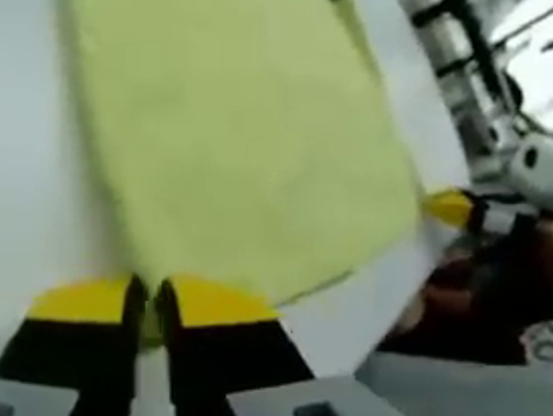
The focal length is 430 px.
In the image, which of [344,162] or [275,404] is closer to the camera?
[275,404]

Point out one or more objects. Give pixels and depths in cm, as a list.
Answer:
- pale yellow fleecy cloth garment (220, 97): 18.7 cm

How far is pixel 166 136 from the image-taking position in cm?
15.4

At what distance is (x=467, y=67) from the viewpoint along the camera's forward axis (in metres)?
1.976

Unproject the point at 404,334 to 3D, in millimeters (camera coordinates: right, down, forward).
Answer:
(326, 317, 995)

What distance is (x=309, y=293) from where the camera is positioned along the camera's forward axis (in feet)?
0.711

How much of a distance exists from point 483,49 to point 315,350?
2.964ft

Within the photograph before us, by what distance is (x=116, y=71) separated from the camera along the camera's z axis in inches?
5.54

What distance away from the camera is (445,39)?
1973mm

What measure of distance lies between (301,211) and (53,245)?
0.422 ft

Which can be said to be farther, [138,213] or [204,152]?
[204,152]

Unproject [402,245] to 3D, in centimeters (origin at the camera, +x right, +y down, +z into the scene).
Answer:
(10.6, 3.5, 34.7)

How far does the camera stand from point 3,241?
0.327 feet

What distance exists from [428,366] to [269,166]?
0.582 ft

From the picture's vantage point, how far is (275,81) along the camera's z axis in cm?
23.4

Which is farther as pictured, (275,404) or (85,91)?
(85,91)

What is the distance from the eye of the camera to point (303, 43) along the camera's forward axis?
11.35 inches

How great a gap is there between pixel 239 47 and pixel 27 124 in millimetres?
131
